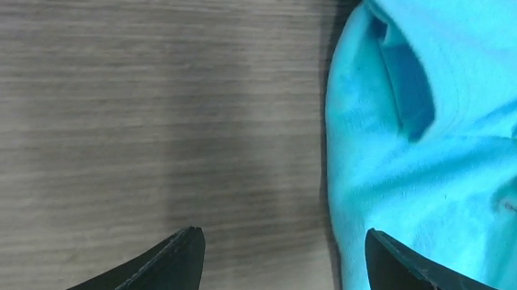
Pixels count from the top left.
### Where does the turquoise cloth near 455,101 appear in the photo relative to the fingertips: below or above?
above

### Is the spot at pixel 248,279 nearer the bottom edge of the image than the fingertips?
yes

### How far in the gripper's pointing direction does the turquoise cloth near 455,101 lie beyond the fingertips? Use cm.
4.5 centimetres

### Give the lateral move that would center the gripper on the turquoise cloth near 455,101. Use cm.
right by 7.3 centimetres

